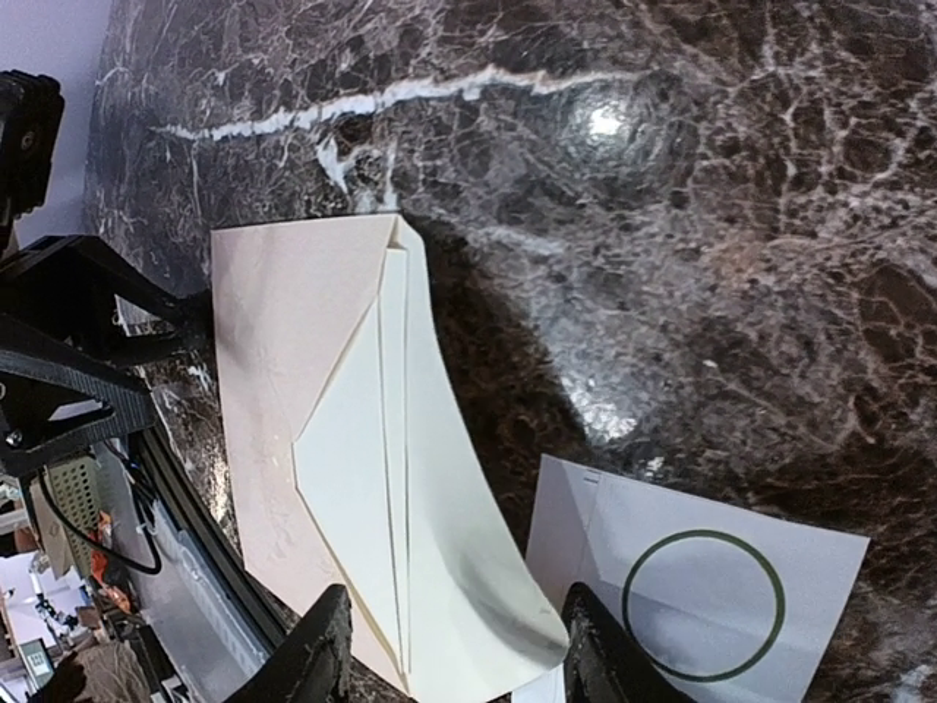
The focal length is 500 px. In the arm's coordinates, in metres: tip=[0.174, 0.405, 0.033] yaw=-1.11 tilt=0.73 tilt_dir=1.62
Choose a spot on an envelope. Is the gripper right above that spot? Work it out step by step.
Envelope: pixel (359, 486)
Where the gripper would land: (505, 570)
Gap right in the picture ~ -0.053 m
Gap up in the picture ~ 0.004 m
Picture right, in the arm's axes = (cos(yaw), sin(yaw)) = (cos(-1.11), sin(-1.11)) = (0.445, -0.896)
Picture up, in the arm's axes = (-sin(yaw), cos(yaw)) = (0.896, 0.445)
Move = gap right * picture right + gap up * picture up = -0.053 * (0.445, -0.896) + 0.004 * (0.896, 0.445) = (-0.020, 0.049) m
New position = tip + move = (0.174, 0.405) + (-0.020, 0.049) = (0.154, 0.454) m
Distance to move = sqrt((-0.020)**2 + 0.049**2) = 0.053 m
Lined up (within 0.02 m)? 0.053 >= 0.02, so no
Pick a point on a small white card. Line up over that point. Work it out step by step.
Small white card: pixel (734, 593)
Where the gripper would land: (505, 570)
Gap right in the picture ~ 0.051 m
Gap up in the picture ~ 0.010 m, ignoring height (the point only appears below the landing spot because of the viewpoint)
Picture right, in the arm's axes = (cos(yaw), sin(yaw)) = (cos(-1.11), sin(-1.11)) = (0.445, -0.896)
Picture up, in the arm's axes = (-sin(yaw), cos(yaw)) = (0.896, 0.445)
Move = gap right * picture right + gap up * picture up = 0.051 * (0.445, -0.896) + 0.010 * (0.896, 0.445) = (0.032, -0.041) m
New position = tip + move = (0.174, 0.405) + (0.032, -0.041) = (0.206, 0.364) m
Distance to move = sqrt(0.032**2 + (-0.041)**2) = 0.052 m
Lined up before moving (within 0.02 m)? 0.052 >= 0.02, so no
